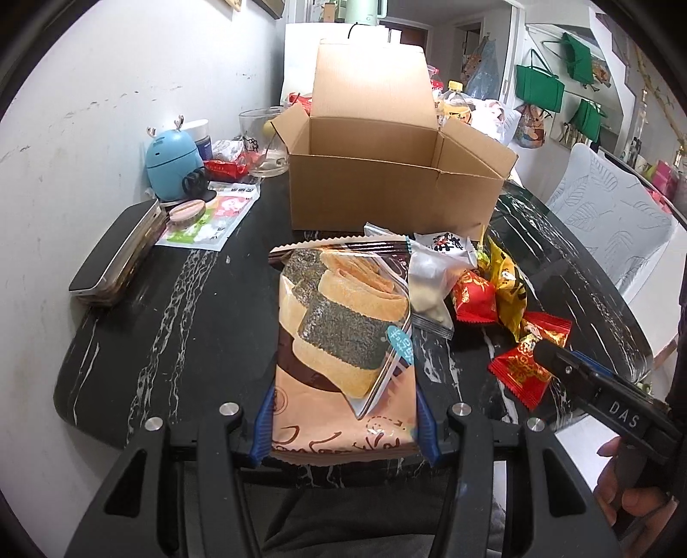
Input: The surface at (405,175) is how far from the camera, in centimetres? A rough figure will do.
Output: Roughly 23 centimetres.
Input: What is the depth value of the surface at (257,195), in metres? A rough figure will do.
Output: I'd estimate 0.34 metres.
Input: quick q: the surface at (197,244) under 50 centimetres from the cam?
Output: yes
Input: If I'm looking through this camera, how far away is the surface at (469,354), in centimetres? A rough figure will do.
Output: Looks like 18 centimetres.
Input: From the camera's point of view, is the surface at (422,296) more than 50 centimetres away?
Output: no
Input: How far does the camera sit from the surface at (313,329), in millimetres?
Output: Somewhere near 99 millimetres.
